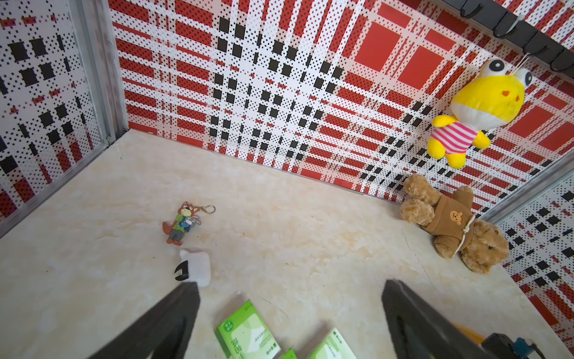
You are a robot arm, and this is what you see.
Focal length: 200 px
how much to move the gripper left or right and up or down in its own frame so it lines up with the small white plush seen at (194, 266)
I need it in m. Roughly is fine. Left: 0.14 metres, then down: 0.16 metres.
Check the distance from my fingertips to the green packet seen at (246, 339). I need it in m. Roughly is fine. 0.23 metres.
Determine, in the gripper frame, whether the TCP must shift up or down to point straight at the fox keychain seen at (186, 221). Down.
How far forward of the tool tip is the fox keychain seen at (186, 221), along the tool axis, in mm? 223 millimetres.
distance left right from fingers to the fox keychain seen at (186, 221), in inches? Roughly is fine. Left: 7 inches.
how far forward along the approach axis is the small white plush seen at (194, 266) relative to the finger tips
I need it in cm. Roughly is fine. 15 centimetres.
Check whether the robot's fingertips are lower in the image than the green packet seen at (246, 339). No.
